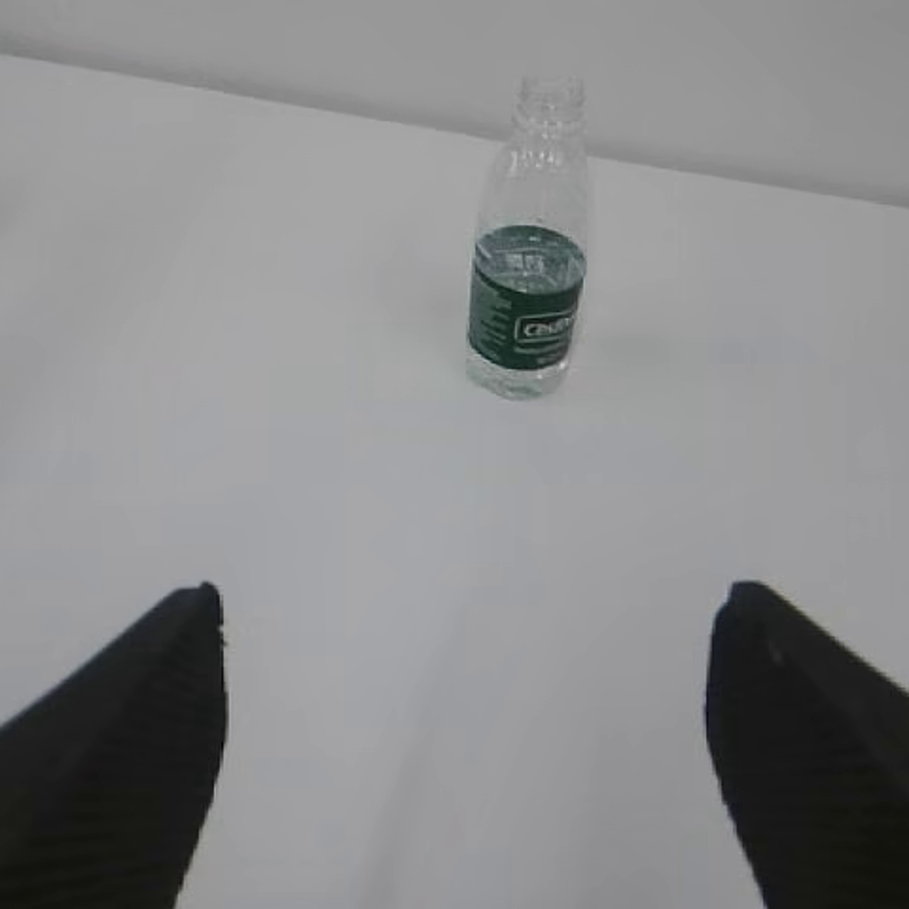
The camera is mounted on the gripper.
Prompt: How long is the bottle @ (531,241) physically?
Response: 17.0 centimeters

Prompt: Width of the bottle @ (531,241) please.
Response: 5.4 centimeters

